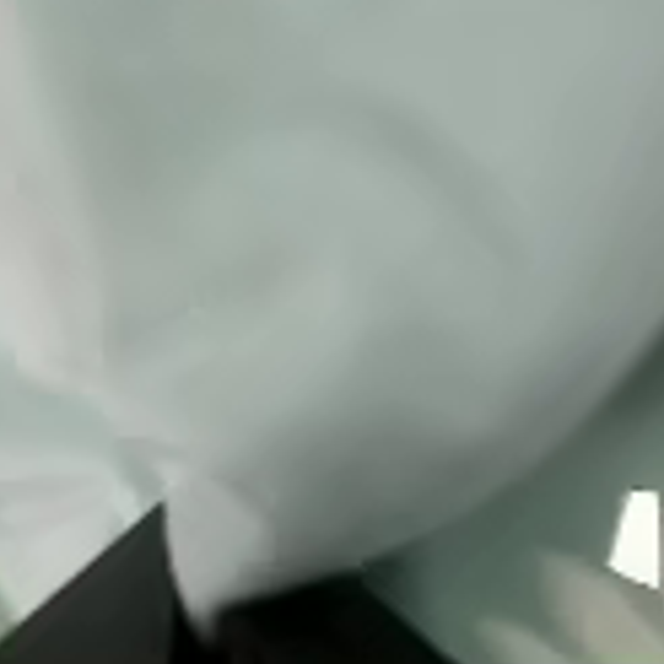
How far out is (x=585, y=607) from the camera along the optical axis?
18.0cm

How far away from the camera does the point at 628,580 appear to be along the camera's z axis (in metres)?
0.173

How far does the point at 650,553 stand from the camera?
16.9cm

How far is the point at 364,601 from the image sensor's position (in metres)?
0.156

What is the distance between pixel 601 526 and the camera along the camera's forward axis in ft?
0.567

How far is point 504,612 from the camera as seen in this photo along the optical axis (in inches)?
7.52

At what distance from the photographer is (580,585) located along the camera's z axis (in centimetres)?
17.9

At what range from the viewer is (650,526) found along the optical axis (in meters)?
0.168
